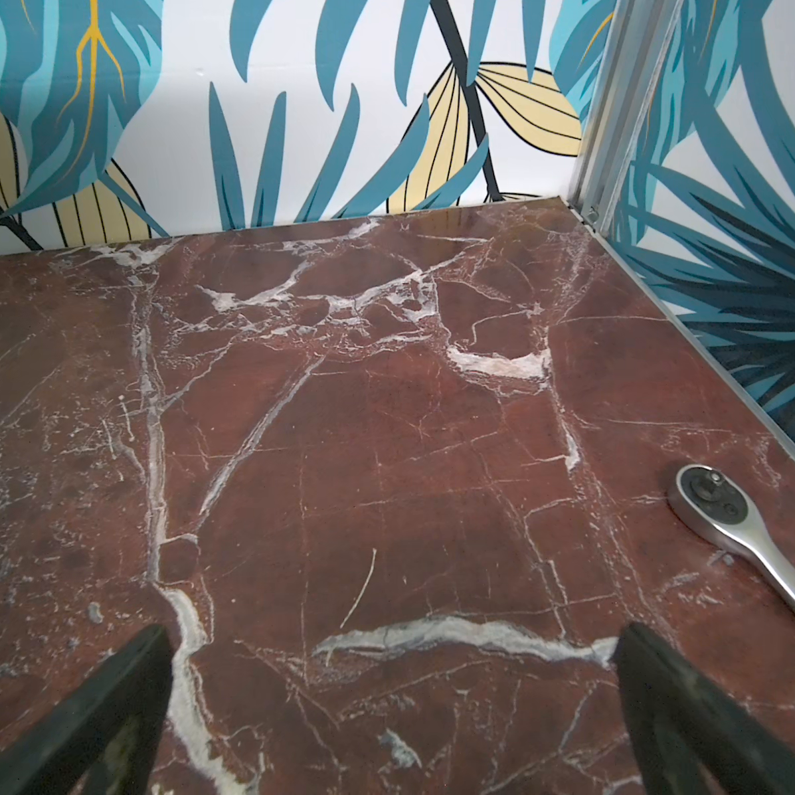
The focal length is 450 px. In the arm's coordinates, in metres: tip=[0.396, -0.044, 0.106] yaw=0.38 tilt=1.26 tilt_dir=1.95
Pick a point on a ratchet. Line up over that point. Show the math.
Ratchet: pixel (729, 523)
Going straight down, the gripper lands at: (395, 741)
Gap right in the picture: about 0.147 m
Gap up in the picture: about 0.071 m
Picture right, in the arm's axes = (cos(yaw), sin(yaw)) = (cos(0.38), sin(0.38)) = (0.929, 0.371)
Picture up, in the arm's axes = (-sin(yaw), cos(yaw)) = (-0.371, 0.929)
Move = gap right * picture right + gap up * picture up = 0.147 * (0.929, 0.371) + 0.071 * (-0.371, 0.929) = (0.110, 0.120) m
Target = tip + move = (0.396, -0.044) + (0.110, 0.120) = (0.506, 0.076) m
Distance to move = sqrt(0.110^2 + 0.120^2) = 0.163 m
Lined up before moving (within 0.02 m)? 0.163 >= 0.02, so no
